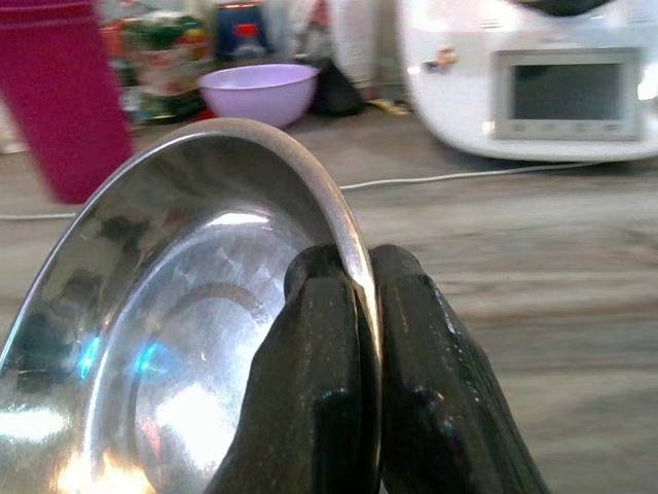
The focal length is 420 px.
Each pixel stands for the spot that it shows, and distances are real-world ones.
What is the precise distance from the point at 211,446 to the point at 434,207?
0.776 feet

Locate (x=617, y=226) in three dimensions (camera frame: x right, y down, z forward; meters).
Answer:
(0.197, -0.011, 0.283)

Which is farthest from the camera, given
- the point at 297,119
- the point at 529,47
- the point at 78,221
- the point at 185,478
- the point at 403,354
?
the point at 297,119

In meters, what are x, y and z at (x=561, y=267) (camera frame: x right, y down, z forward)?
(0.138, 0.014, 0.247)

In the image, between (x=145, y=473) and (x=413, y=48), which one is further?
(x=413, y=48)

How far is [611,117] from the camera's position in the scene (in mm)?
339

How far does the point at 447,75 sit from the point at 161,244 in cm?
30.1

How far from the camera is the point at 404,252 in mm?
92

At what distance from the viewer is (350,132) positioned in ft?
1.53

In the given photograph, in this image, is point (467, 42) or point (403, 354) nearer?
point (403, 354)

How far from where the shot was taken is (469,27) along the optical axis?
35.8 cm

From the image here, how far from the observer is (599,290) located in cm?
22.8

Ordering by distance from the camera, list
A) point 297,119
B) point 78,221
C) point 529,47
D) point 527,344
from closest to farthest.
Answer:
point 78,221 → point 527,344 → point 529,47 → point 297,119

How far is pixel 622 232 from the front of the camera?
0.28 metres

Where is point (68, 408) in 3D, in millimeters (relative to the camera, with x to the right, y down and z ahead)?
(-101, 64, 160)

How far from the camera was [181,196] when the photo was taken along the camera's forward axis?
0.16 metres

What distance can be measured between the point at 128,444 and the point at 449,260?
0.628 ft

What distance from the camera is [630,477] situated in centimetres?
14.4

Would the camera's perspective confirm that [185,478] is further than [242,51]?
No

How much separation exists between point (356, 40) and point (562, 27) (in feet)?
0.88

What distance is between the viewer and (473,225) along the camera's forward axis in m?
0.29

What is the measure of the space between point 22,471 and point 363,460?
0.15m

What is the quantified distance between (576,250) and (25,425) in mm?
295
